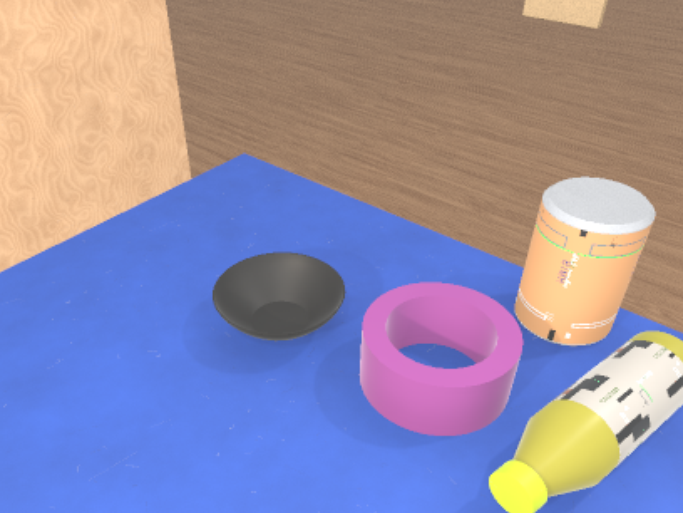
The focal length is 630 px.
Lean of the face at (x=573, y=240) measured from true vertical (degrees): 0
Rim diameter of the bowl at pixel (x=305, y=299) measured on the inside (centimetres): 10
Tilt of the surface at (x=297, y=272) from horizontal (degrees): 49
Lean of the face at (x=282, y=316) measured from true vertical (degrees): 90
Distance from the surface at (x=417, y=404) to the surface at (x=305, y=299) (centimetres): 15
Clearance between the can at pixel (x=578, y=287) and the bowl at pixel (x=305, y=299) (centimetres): 14
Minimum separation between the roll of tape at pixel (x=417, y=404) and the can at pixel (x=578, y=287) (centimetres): 4
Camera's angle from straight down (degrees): 55
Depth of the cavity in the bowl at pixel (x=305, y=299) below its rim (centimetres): 3
